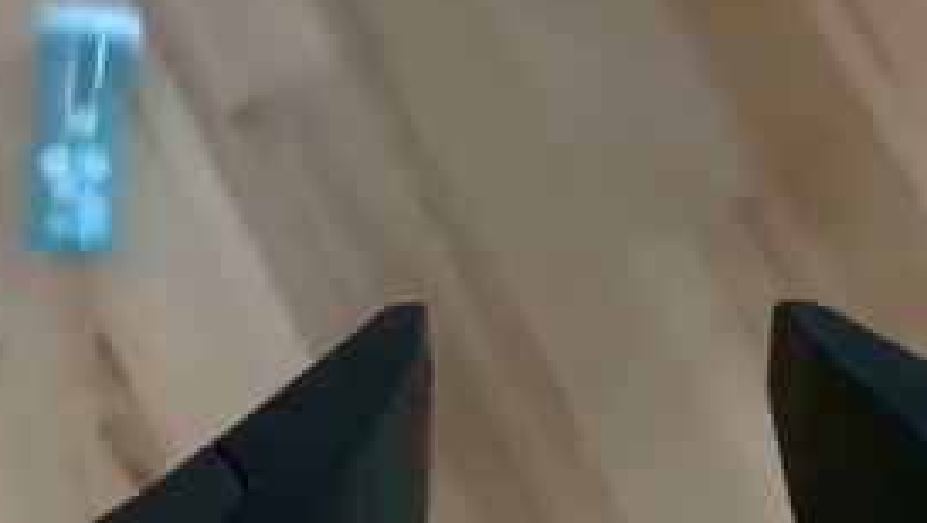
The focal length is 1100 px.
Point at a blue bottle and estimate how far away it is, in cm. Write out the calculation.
Position in the image: (89, 32)
Endpoints: (77, 257), (89, 2)
Size in pixels = sqrt((89 - 77)^2 + (257 - 2)^2) = 255 px
Physical size ≈ 6.8 cm
Distance = focal length * physical size / size in pixels = 1100 * 6.8 / 255 = 29.3 cm
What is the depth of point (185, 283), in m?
0.288
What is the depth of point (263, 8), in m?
0.302
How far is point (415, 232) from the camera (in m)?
0.293
